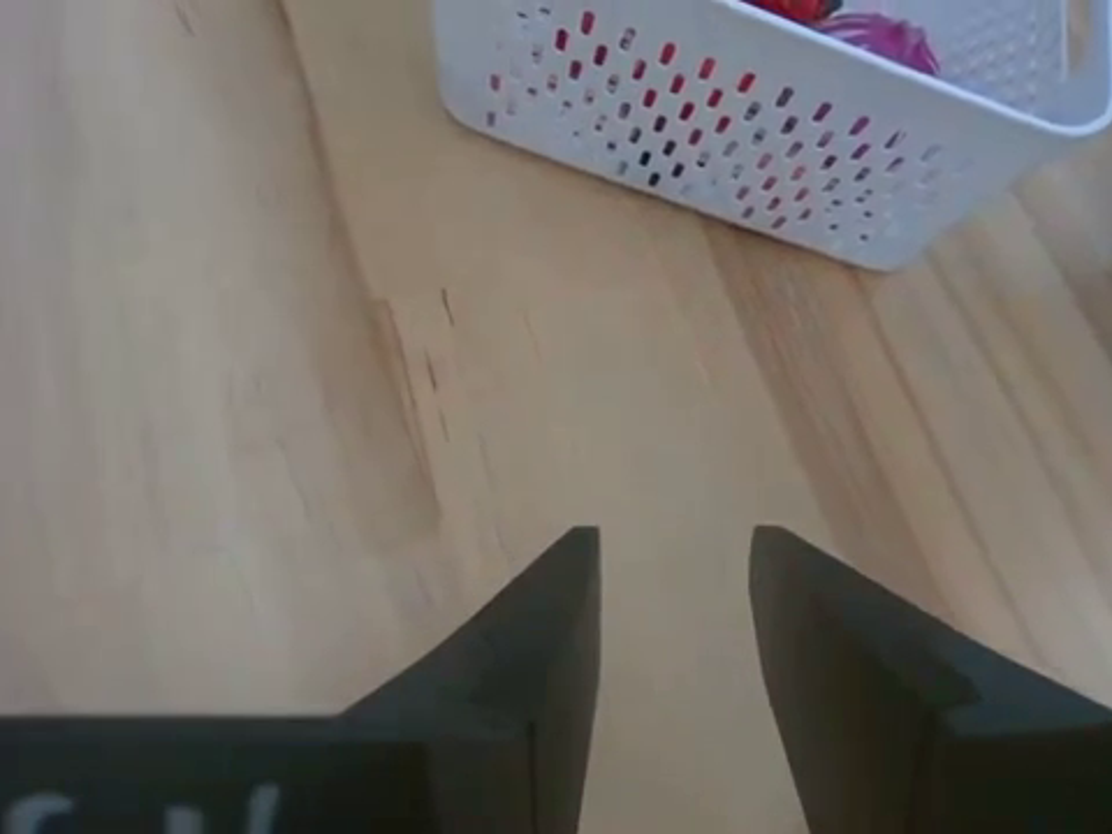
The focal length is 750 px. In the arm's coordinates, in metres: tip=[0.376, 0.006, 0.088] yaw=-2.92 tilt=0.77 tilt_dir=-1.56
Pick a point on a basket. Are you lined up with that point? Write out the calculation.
Basket: at (691, 96)
Going straight down, the gripper lands at: (581, 631)
Offset right in the picture ≈ 0.019 m
Offset up in the picture ≈ 0.135 m
Picture right, in the arm's axes = (cos(yaw), sin(yaw)) = (cos(-2.92), sin(-2.92)) = (-0.976, -0.220)
Picture up, in the arm's axes = (-sin(yaw), cos(yaw)) = (0.220, -0.976)
Move = offset right × picture right + offset up × picture up = 0.019 × (-0.976, -0.220) + 0.135 × (0.220, -0.976) = (0.011, -0.136) m
New position = tip + move = (0.376, 0.006) + (0.011, -0.136) = (0.387, -0.130) m
Length of the move = √(0.011² + (-0.136)²) = 0.136 m
Lined up (within 0.02 m)? 0.136 ≥ 0.02, so no
